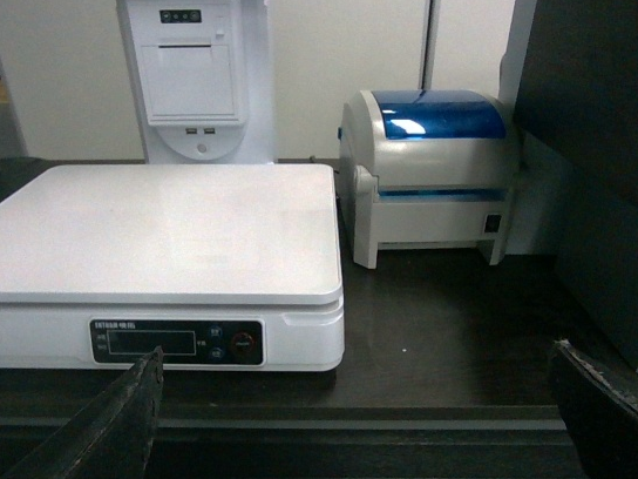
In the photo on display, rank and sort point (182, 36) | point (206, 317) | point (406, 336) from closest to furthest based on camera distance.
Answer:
point (206, 317) < point (406, 336) < point (182, 36)

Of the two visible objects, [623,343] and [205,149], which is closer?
[623,343]

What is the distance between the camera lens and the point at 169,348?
35.7 centimetres

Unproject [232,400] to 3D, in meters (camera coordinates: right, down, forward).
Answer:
(-0.068, 0.128, 0.367)

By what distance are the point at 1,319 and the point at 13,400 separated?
66mm

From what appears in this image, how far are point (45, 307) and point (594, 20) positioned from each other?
0.458 meters

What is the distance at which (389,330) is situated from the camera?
17.64 inches

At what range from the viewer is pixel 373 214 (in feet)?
1.645

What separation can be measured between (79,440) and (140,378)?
0.017m

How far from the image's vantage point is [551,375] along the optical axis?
10.3 cm

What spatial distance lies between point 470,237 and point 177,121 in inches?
15.18

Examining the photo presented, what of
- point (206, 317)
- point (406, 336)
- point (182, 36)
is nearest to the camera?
point (206, 317)

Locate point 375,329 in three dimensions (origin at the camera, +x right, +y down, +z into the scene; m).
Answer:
(0.054, 0.086, 0.450)

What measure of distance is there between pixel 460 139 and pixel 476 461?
11.94 inches

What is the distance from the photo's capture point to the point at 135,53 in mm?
565

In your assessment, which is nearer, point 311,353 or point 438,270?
point 311,353

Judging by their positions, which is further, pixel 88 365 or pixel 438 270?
pixel 438 270

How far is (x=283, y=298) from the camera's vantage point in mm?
348

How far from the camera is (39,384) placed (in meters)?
0.372

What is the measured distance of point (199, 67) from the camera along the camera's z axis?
57.1 cm

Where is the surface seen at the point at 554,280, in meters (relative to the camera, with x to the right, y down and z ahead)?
(0.255, 0.044, 0.518)

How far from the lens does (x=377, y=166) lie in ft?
1.570

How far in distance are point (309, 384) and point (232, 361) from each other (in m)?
0.069
